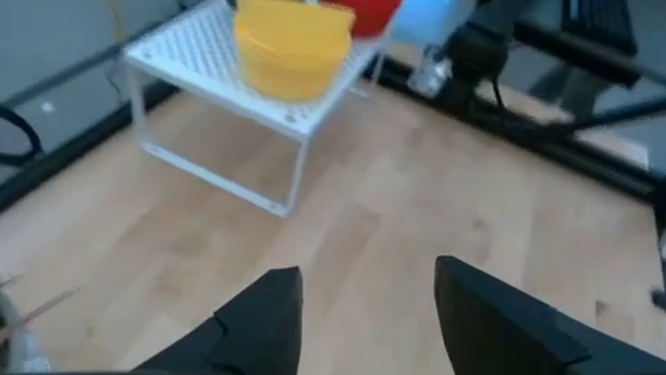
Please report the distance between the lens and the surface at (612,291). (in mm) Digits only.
580
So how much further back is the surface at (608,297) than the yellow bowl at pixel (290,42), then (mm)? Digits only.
159
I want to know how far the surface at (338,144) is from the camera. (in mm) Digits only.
658
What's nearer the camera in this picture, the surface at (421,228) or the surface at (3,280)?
surface at (3,280)
